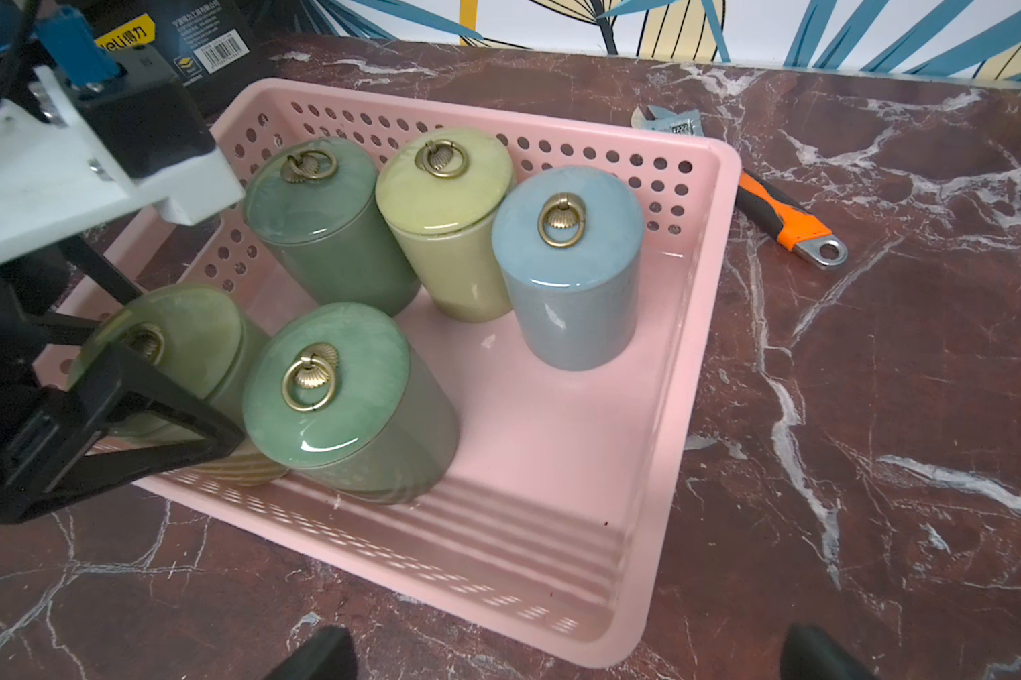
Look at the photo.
Would rotating the camera to the left push the pink basket @ (671, 427) further from the centre of view?
Yes.
To remove the green canister @ (325, 395) from the shot by discarding one half, right or left, which half goes?
Left.
If the photo were mistakenly rotated 180 degrees and then flipped top-to-bottom, which side of centre would the olive-green tea canister @ (197, 328) be on, right or left?
Right.
Which direction of camera yaw, right or left, would bring the pink basket @ (671, 427) closer to the middle of the image?
Right.
